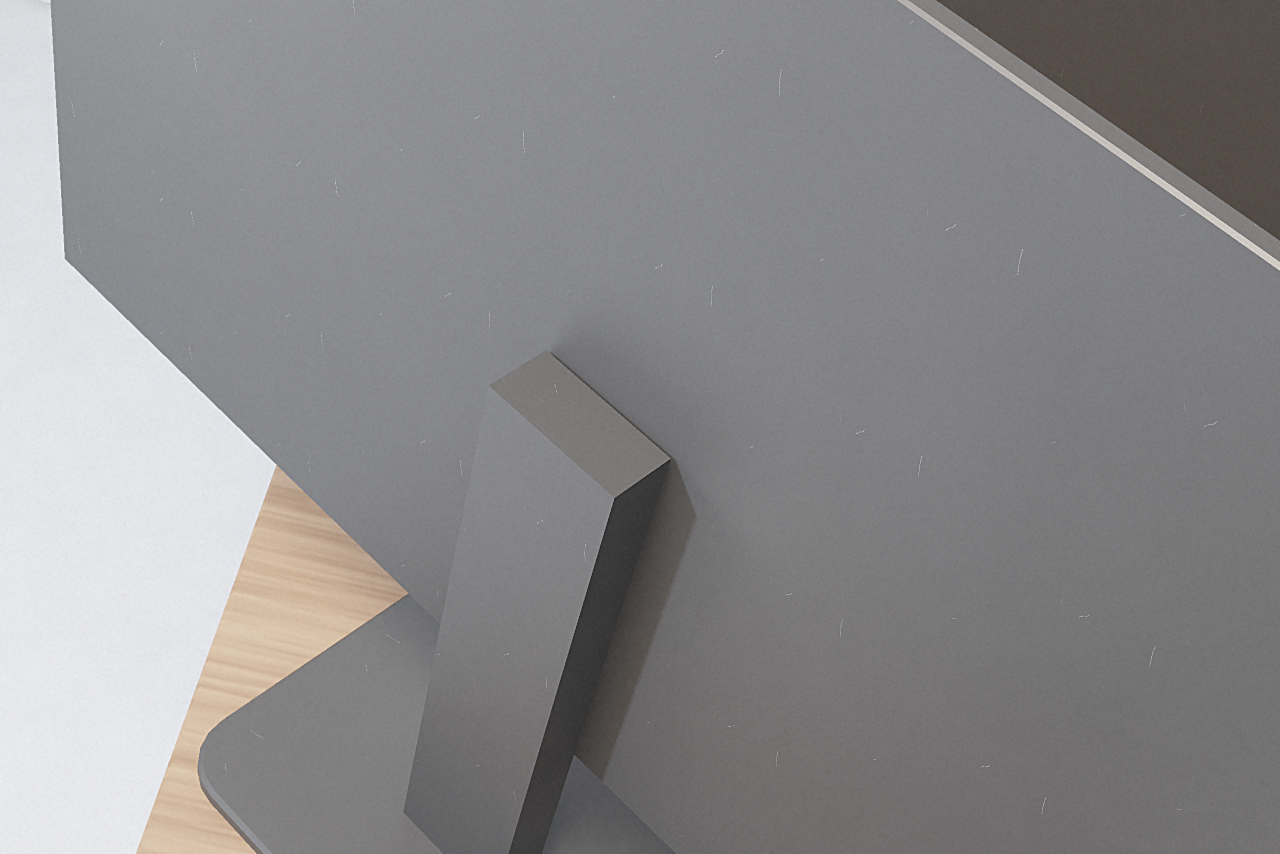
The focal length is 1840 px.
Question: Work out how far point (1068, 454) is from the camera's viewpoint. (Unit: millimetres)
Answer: Roughly 449 millimeters.

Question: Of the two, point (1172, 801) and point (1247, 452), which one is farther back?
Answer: Point (1172, 801).

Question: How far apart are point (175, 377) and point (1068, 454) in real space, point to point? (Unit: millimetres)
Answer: Roughly 1676 millimeters.

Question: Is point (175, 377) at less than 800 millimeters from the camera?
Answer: No.

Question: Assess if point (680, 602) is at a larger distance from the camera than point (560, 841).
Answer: No.

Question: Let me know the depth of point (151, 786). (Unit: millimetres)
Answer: Roughly 1692 millimeters.

